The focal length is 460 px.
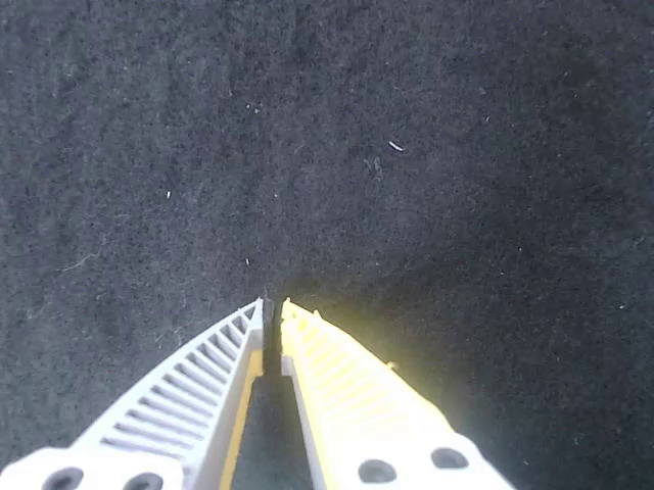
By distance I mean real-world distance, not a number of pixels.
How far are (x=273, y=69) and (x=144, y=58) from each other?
1.52 inches

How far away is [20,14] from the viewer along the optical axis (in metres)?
0.14

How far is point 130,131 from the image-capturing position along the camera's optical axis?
0.450 ft

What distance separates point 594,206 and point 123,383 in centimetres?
14.2

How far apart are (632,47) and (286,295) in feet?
0.40

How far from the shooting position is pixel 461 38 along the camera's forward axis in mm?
136

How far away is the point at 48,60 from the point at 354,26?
92 millimetres

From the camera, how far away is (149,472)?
0.07 metres

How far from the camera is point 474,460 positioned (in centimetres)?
7.1

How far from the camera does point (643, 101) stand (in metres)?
0.13

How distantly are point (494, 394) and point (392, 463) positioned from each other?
6.9cm

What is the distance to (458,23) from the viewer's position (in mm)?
136

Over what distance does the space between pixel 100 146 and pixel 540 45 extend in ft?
0.43

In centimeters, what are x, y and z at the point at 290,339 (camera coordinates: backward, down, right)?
(-10.9, 2.4, -0.6)

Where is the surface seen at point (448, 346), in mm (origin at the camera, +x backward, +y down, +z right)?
(-130, 30, 37)

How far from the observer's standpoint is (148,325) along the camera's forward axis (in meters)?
0.13

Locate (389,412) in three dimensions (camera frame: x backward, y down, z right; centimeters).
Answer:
(-8.4, 3.1, 1.3)

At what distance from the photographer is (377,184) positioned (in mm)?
134
